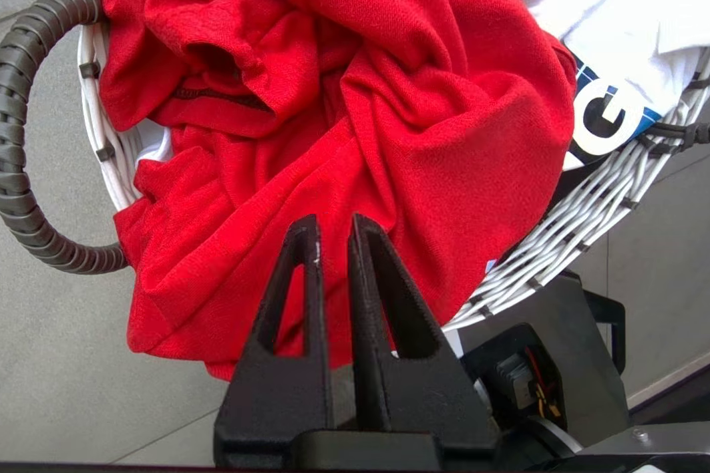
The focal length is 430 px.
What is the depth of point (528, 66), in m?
0.164
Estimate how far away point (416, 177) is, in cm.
15.4
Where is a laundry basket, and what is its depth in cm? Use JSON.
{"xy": [604, 198], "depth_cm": 31.8}
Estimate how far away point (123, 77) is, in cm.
20.5
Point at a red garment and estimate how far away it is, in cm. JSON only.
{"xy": [379, 109], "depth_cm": 16.3}
